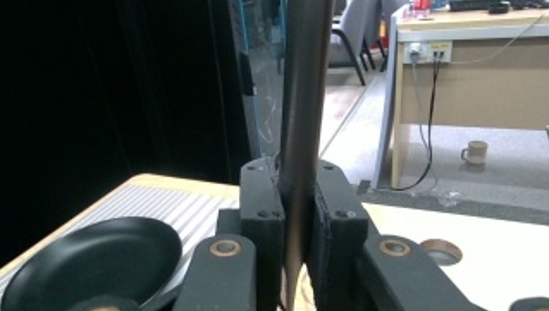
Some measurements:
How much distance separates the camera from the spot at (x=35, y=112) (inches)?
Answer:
Its depth is about 46.5 in.
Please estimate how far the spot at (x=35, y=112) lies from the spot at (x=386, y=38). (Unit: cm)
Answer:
Roughly 347.3 cm in a straight line.
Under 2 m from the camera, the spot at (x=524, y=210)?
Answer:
Yes
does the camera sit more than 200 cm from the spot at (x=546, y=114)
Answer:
No
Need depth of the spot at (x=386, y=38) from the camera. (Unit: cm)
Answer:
About 388.4 cm.
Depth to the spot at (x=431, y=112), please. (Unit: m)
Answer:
Somewhere near 1.530 m.
